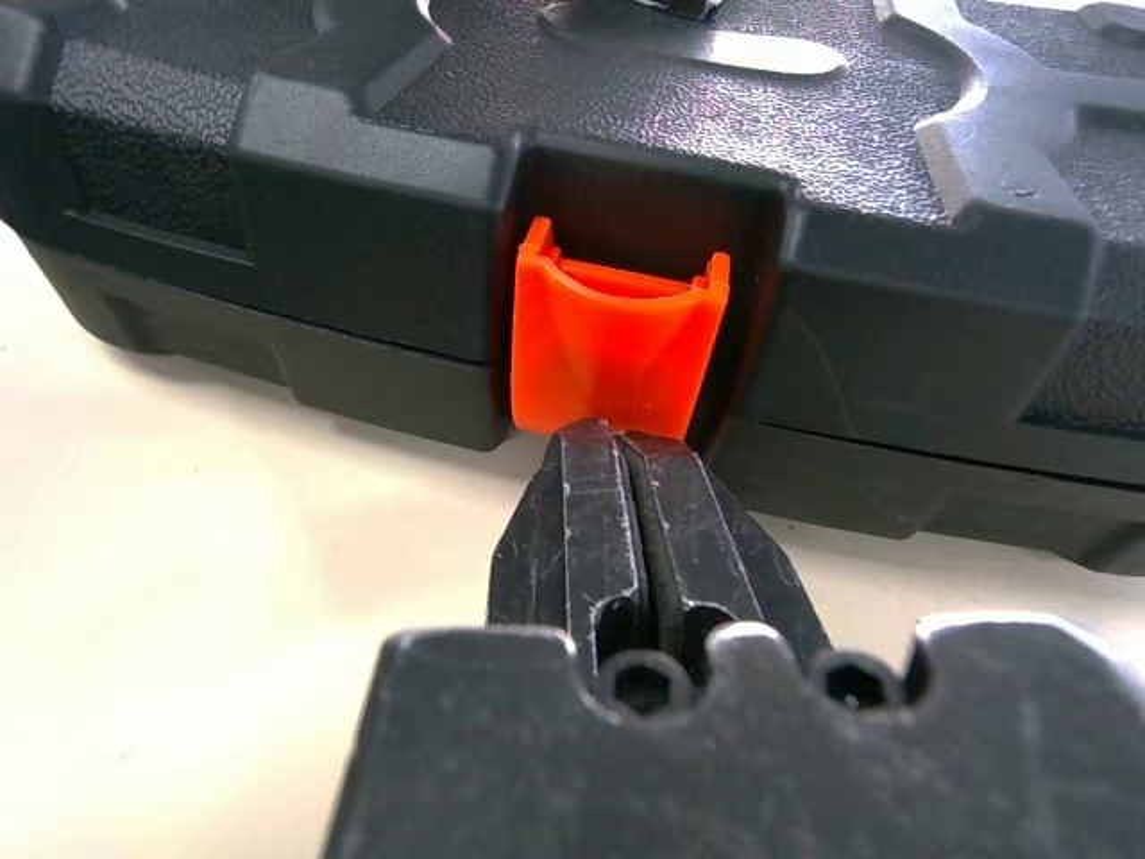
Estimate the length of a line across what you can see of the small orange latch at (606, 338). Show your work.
Physical size ~ 2.8 cm
Edges: (512, 319), (710, 359)
Size in the image = sqrt((710 - 512)**2 + (359 - 319)**2) = 202 px
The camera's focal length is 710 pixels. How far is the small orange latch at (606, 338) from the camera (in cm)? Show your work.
Depth = focal length * physical size / size in the image = 710 * 2.8 / 202 = 9.8 cm
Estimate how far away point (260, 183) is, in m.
0.096
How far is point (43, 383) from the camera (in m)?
0.137
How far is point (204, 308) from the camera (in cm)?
11.7
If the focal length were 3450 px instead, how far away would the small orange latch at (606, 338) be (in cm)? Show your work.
Depth = focal length * physical size / size in the image = 3450 * 2.8 / 202 = 47.8 cm
